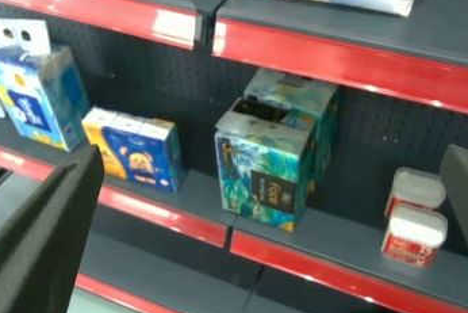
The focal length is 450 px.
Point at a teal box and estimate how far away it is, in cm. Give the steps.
Location: (35, 77)
Edges: (24, 49), (58, 146)
Apparent size = √((58 − 24)² + (146 − 49)²) = 103 px
True size ≈ 17.7 cm
Depth = focal length × true size / apparent size = 450 × 17.7 / 103 = 77.3 cm
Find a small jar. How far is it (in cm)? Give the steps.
Location: (414, 237)
Edges: (407, 263), (423, 209)
Apparent size = √((423 − 407)² + (263 − 209)²) = 56 px
True size ≈ 8.9 cm
Depth = focal length × true size / apparent size = 450 × 8.9 / 56 = 71.5 cm
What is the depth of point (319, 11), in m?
0.463
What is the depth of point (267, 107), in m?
0.658
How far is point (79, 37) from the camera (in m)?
0.919
